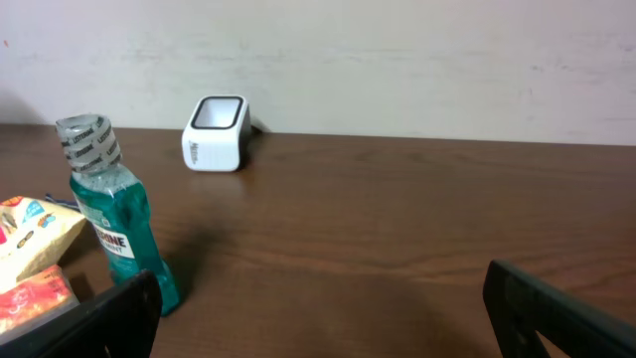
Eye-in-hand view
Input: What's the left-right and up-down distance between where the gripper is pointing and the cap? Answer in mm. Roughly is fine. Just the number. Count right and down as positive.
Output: (-154, -11)
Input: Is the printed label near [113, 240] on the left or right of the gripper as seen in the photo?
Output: left
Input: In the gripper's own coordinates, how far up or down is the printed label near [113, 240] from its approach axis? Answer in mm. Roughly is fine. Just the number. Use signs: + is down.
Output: 71
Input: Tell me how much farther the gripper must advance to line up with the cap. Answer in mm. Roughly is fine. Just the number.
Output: 134
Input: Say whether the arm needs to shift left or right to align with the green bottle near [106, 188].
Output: left
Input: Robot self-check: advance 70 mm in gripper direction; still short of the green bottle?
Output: Yes
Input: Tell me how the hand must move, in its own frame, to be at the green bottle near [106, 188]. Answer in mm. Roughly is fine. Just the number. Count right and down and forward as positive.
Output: (-147, 29, 128)
